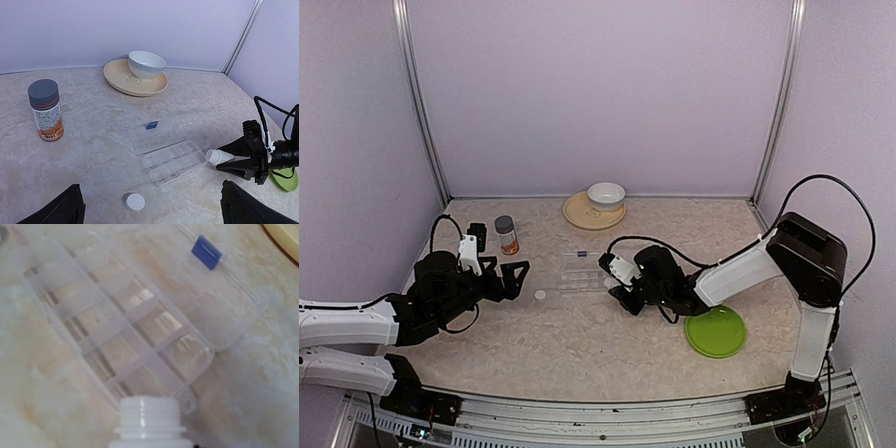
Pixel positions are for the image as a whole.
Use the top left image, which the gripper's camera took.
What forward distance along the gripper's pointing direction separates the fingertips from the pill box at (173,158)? It's 0.187 meters.
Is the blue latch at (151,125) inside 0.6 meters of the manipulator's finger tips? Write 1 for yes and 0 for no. 1
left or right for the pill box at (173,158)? Pretty sure it's right.
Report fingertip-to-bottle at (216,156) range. The fingertips are 0.241 meters from the bottle at (216,156).
